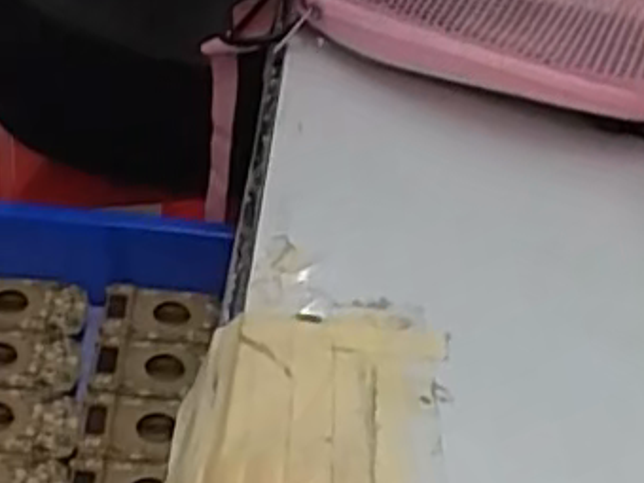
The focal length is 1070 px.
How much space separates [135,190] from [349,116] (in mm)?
544

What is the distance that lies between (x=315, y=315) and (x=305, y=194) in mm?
81

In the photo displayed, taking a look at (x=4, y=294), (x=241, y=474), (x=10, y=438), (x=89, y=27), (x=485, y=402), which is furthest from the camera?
(x=89, y=27)

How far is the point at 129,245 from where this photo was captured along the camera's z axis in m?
0.705

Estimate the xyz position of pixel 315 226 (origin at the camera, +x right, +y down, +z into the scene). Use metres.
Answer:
(-0.003, -0.006, 0.442)

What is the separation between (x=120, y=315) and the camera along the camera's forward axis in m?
0.704

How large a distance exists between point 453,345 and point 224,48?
1.342ft

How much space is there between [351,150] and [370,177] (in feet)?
0.074

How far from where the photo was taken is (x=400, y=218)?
45.8cm

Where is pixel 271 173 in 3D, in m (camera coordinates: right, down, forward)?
(-0.022, -0.030, 0.473)

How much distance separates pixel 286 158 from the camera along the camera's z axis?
1.593ft

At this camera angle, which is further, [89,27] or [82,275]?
[89,27]

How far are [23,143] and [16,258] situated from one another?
0.316 meters

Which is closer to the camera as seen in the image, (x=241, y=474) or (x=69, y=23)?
(x=241, y=474)

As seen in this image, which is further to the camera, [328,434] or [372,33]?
[372,33]

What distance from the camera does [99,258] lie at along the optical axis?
0.710 m

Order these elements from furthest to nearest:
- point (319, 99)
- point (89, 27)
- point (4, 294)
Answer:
point (89, 27), point (4, 294), point (319, 99)

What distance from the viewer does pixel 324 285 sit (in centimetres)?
41.0

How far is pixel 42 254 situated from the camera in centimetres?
70.6

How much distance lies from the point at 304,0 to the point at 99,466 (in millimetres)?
288

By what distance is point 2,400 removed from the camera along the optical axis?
63.1cm

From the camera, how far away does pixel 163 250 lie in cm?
71.2

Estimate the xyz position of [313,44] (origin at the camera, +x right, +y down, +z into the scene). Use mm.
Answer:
(-5, -107, 575)
